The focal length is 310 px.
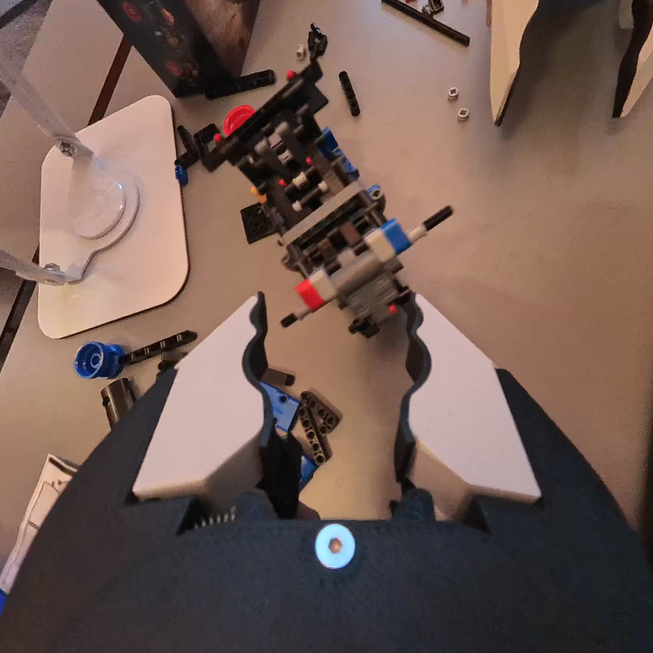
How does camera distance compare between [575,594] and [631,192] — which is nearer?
[575,594]

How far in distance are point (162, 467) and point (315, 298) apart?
0.09 metres

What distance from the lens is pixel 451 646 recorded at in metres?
0.04

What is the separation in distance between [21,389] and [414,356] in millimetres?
374

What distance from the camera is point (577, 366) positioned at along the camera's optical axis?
177mm

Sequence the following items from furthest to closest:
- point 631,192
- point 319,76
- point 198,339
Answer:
point 198,339
point 631,192
point 319,76

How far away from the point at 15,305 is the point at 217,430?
0.39 meters

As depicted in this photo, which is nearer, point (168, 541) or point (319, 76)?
point (168, 541)

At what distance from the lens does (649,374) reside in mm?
166

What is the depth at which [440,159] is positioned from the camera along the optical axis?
0.23 metres

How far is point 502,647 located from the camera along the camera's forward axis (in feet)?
0.13

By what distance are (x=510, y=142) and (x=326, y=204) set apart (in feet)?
0.51

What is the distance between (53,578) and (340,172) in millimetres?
166

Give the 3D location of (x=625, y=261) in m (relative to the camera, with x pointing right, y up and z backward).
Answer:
(0.177, 0.039, -0.179)

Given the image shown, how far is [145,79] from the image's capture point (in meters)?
0.34

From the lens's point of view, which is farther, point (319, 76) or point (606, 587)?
point (319, 76)

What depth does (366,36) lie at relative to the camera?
0.873 feet

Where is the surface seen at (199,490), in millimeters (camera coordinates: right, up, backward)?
(-25, -32, -62)

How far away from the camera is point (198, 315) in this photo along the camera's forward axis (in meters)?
0.26

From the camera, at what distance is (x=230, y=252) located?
265 mm

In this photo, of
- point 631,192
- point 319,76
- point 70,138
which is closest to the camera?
point 319,76

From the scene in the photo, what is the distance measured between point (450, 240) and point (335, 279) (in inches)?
4.49

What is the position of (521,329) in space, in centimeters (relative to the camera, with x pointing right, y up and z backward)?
(12.0, -0.1, -18.9)
